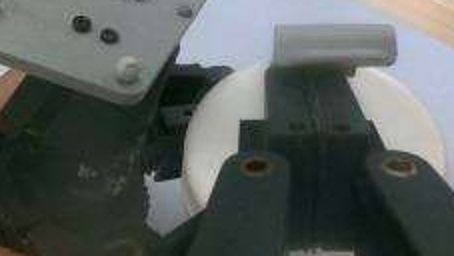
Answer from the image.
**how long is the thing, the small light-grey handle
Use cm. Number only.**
2.8

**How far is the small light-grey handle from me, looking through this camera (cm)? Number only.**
10.2

